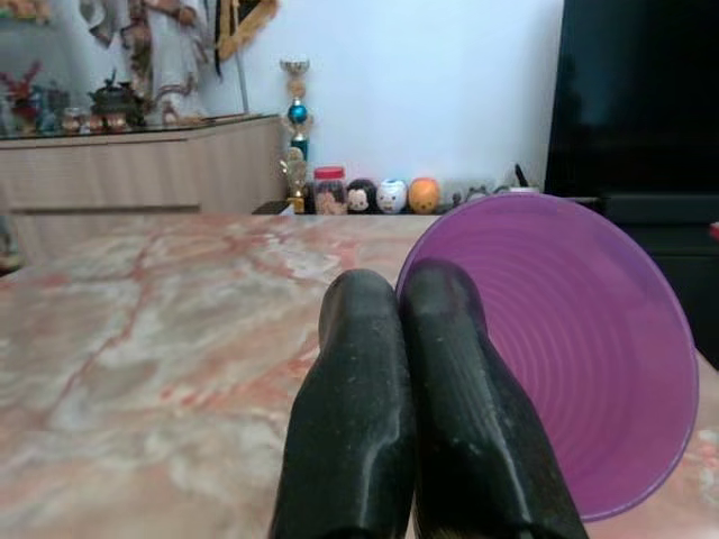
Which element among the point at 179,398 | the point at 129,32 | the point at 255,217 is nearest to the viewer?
the point at 179,398

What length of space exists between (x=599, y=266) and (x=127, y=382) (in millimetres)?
405

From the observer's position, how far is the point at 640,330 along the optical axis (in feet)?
0.370

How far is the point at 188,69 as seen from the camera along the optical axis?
1356 mm

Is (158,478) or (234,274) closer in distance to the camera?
(158,478)

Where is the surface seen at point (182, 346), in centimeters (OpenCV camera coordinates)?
(-17.9, 7.3, 46.0)

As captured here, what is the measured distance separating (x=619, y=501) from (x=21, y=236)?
1.525m

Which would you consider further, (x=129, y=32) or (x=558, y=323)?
(x=129, y=32)

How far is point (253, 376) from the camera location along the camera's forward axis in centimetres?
40.7

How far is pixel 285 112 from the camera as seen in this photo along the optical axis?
1.535 meters

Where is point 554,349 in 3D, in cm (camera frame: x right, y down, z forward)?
(5.7, 2.2, 13.5)

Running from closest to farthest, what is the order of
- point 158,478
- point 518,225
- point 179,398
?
1. point 518,225
2. point 158,478
3. point 179,398

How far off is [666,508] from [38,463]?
41.0 centimetres

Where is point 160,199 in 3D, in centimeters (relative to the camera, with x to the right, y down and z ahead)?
(-49.0, -18.3, 111.7)

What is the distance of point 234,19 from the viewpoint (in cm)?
143.4

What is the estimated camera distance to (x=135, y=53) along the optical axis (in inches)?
51.53

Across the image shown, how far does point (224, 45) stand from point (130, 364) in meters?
1.349

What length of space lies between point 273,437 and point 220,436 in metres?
0.040

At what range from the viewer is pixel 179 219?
934mm

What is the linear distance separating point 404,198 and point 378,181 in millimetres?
131

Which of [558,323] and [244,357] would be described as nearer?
[558,323]

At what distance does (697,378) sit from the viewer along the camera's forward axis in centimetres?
10.0

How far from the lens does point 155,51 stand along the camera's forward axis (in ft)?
4.269
